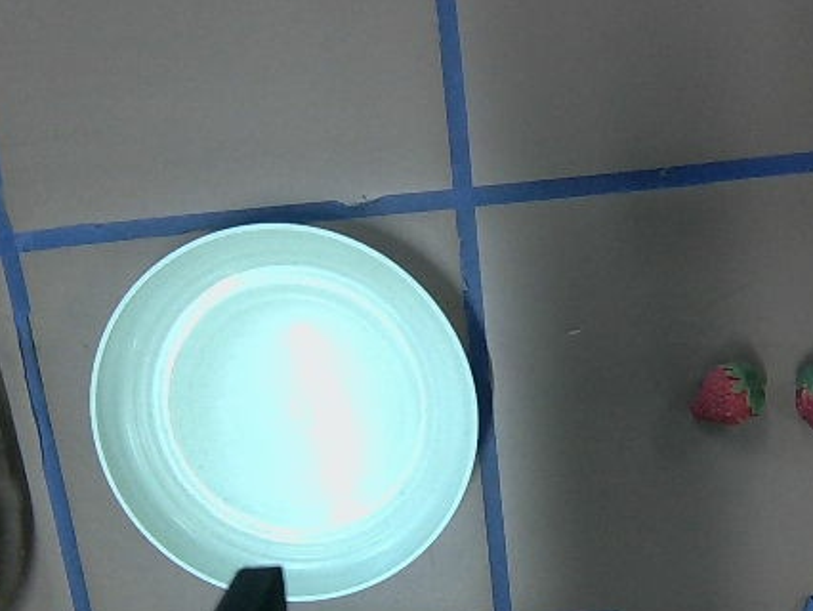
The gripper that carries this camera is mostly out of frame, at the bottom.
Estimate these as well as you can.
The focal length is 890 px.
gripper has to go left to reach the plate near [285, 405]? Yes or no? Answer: Yes.
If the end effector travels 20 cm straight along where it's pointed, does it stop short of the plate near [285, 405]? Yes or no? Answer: Yes.
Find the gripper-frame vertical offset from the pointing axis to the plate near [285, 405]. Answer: Down: 4.0 cm.
